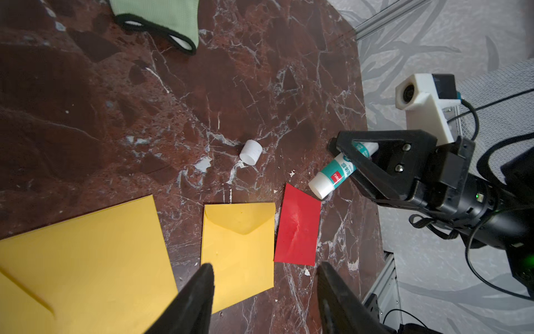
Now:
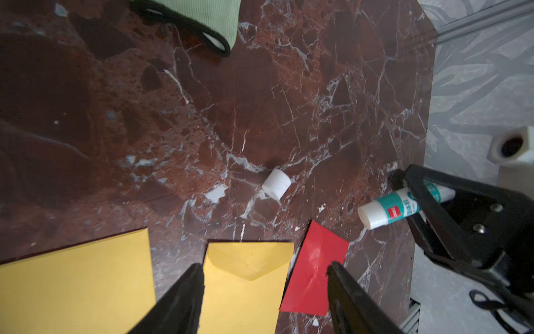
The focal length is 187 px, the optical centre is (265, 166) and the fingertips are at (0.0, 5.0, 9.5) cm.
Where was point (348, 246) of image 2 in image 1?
[321, 205]
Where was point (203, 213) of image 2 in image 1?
[196, 181]
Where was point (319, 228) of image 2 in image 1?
[294, 190]
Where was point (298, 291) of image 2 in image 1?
[286, 244]
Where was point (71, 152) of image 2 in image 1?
[81, 135]
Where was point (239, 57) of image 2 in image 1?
[202, 55]
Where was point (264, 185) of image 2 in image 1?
[241, 155]
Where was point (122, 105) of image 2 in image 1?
[117, 96]
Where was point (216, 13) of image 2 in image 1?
[180, 22]
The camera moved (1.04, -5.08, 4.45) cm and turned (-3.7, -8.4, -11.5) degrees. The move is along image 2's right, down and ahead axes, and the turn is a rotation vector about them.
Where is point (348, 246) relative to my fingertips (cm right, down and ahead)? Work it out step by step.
In image 1: (321, 205)
Lens distortion: small
Without the rotation = (321, 205) rotated by (3.7, 8.4, 11.5) degrees = (343, 208)
Parallax in y = 208 - 246 = -38 px
Pixels from centre = 208 - 166 = 42 px
Depth = (focal length × move down - pixels from centre × move ahead) / parallax = (187 × (-5.08) - 42 × 4.45) / (-38) = (-949.96 - 186.9) / (-38) = -1136.86 / (-38) = 29.9 cm
Right of the camera ≈ 13.3 cm
Down from the camera ≈ 12.1 cm
Offset = (right, down, depth) - fingertips = (13.3, 12.1, 29.9) - (0.0, 5.0, 9.5) = (13.3, 7.1, 20.4) cm
Between the fingers? no
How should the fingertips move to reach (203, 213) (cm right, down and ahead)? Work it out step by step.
In image 1: (196, 181)
Lens distortion: small
Without the rotation = (196, 181) rotated by (3.7, 8.4, 11.5) degrees = (225, 158)
Parallax in y = 158 - 213 = -55 px
Pixels from centre = 158 - 166 = -8 px
Depth = (focal length × move down - pixels from centre × move ahead) / parallax = (187 × (-5.08) - (-8) × 4.45) / (-55) = (-949.96 - (-35.6)) / (-55) = -914.36 / (-55) = 16.6 cm
Right of the camera ≈ -5.5 cm
Down from the camera ≈ 3.9 cm
Offset = (right, down, depth) - fingertips = (-5.5, 3.9, 16.6) - (0.0, 5.0, 9.5) = (-5.5, -1.1, 7.1) cm
Between the fingers? no
